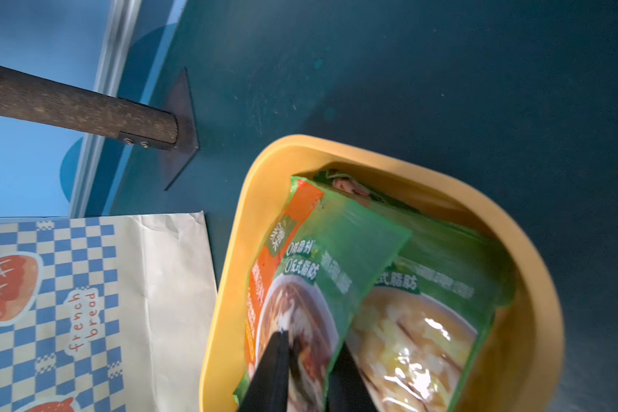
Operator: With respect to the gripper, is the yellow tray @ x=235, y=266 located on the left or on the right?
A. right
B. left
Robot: B. left
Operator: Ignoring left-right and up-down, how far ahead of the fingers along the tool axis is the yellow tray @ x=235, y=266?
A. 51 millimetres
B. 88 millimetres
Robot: B. 88 millimetres
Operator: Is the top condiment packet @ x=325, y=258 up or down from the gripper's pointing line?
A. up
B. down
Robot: A. up
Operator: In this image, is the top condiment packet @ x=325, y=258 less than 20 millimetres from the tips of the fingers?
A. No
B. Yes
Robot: A. No
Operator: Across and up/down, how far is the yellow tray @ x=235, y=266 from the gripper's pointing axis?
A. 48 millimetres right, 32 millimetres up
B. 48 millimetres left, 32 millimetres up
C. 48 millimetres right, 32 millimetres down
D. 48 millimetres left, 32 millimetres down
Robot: D. 48 millimetres left, 32 millimetres down
